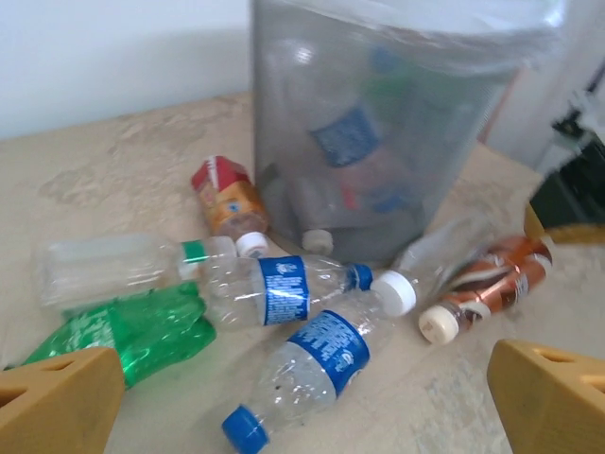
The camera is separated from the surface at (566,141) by 37 centimeters.
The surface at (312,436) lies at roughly 27 centimeters from the camera.
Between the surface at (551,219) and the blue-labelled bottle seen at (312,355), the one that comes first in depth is the blue-labelled bottle seen at (312,355).
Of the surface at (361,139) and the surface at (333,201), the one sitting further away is the surface at (333,201).
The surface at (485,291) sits 34 centimeters from the camera.
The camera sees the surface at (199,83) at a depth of 66 centimeters.
